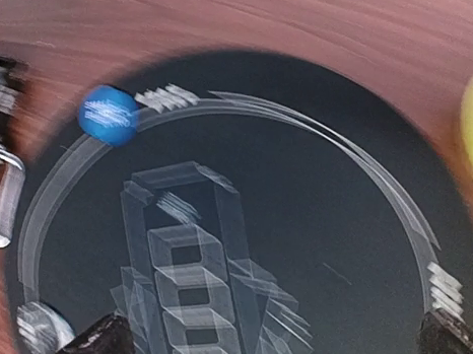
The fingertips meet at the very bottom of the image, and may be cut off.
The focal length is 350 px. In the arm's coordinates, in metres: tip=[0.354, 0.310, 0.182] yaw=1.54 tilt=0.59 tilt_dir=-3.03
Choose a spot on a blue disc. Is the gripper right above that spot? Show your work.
Blue disc: at (109, 110)
Where the gripper would land: (295, 261)
Gap right in the picture ~ -0.165 m
Gap up in the picture ~ 0.130 m
Picture right, in the arm's axes = (cos(yaw), sin(yaw)) = (cos(1.54), sin(1.54)) = (0.031, 1.000)
Picture up, in the arm's axes = (-sin(yaw), cos(yaw)) = (-1.000, 0.031)
Move = gap right * picture right + gap up * picture up = -0.165 * (0.031, 1.000) + 0.130 * (-1.000, 0.031) = (-0.135, -0.161) m
Goal = tip + move = (0.354, 0.310) + (-0.135, -0.161) = (0.219, 0.149) m
Distance to move = sqrt((-0.135)**2 + (-0.161)**2) = 0.210 m
Lined up (within 0.02 m)? 0.210 >= 0.02, so no
